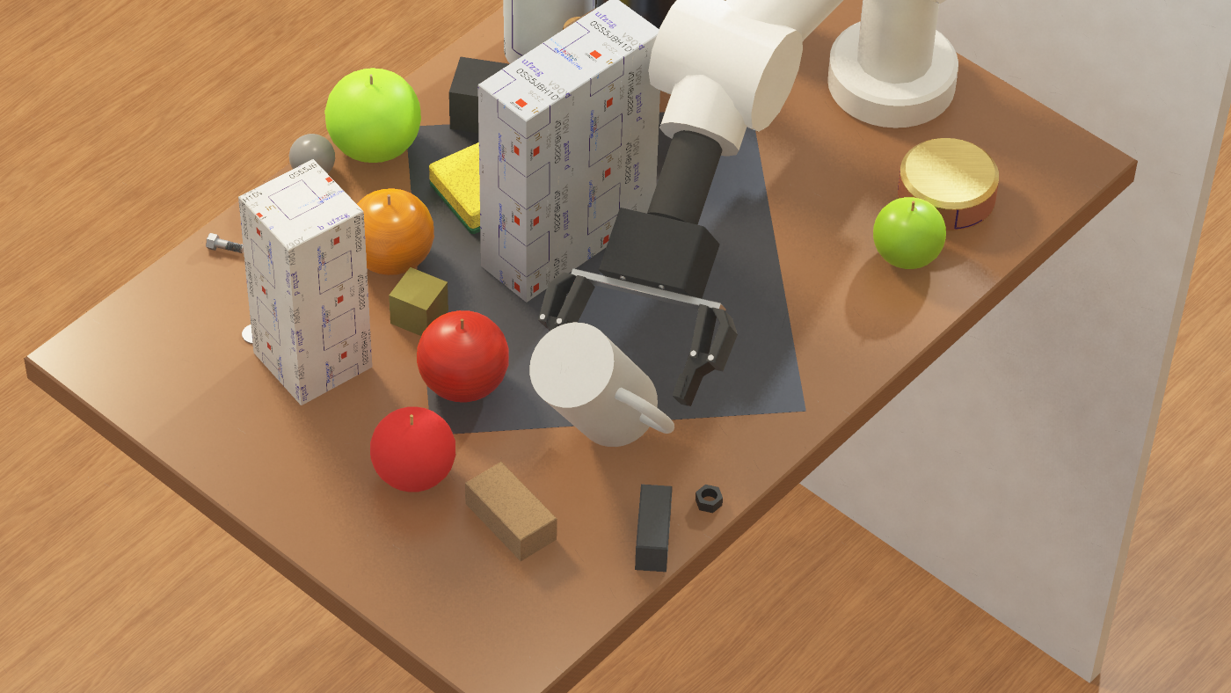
Q1. Verify: the box at x=566, y=147 has smaller depth from the camera than the point at x=1002, y=305. Reply YES or NO.
A1. YES

Q2. What's the depth of the point at x=54, y=131 in this frame? Round it.
A2. about 4.1 metres

Q3. Determine whether the point at x=408, y=93 is positioned farther from the camera than the point at x=826, y=618. Reply YES or NO.
A3. NO

Q4. If I'm looking through this camera, how far away is the ball at x=312, y=150? Round it.
A4. about 2.8 metres

Q5. Would you say the block at x=653, y=528 sits under 5 metres away from the camera? Reply YES or NO.
A5. YES

